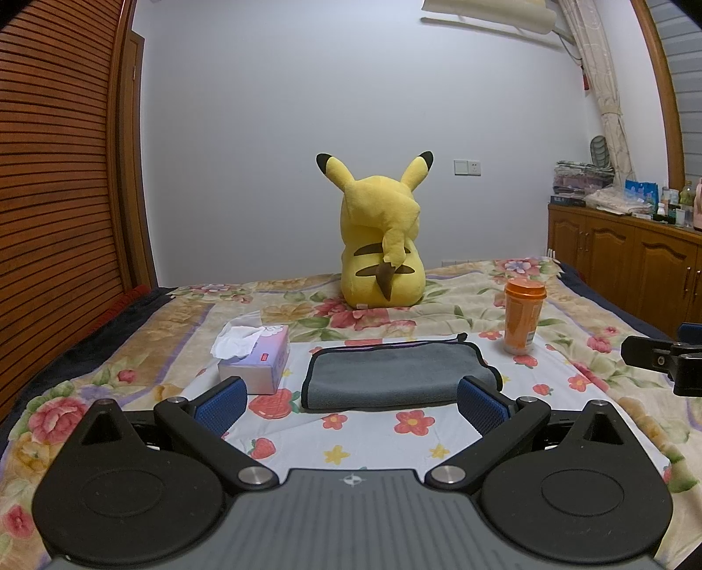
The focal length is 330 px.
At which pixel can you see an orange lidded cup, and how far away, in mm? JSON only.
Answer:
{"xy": [521, 317], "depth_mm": 537}

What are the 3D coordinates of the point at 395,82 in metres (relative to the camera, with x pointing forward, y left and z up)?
(1.548, -0.235, 1.266)

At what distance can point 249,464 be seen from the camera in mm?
65

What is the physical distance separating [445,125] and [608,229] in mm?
1081

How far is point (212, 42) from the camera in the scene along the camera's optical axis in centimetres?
136.2

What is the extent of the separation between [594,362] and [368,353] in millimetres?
465

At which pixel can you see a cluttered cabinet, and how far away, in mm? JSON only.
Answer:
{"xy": [622, 259], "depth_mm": 1188}

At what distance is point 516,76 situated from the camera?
1.514 meters

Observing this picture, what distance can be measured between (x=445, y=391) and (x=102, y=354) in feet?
2.267

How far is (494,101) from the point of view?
5.195 ft

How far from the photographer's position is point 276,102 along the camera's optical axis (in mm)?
1553

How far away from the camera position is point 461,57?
148.8cm

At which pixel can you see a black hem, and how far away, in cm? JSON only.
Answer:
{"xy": [395, 405], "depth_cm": 45.0}

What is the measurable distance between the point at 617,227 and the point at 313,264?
169.0cm

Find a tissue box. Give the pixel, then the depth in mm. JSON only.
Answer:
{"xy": [257, 358], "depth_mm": 488}

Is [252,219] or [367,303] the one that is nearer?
[367,303]

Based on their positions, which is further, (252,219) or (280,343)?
(252,219)

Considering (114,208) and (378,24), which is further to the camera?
(378,24)

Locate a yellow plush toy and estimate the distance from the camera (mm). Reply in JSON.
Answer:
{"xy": [381, 245], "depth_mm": 844}

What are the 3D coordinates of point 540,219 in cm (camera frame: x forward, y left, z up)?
(183.5, -120.8, 55.2)

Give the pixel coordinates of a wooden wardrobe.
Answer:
(52, 197)

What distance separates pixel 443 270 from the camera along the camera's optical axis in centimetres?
113.0

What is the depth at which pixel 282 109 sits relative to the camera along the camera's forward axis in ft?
5.153
